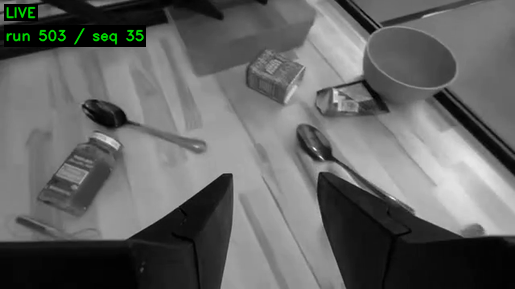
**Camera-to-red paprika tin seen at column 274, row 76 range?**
42.5 cm

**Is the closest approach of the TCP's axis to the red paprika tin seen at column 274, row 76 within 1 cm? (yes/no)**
no

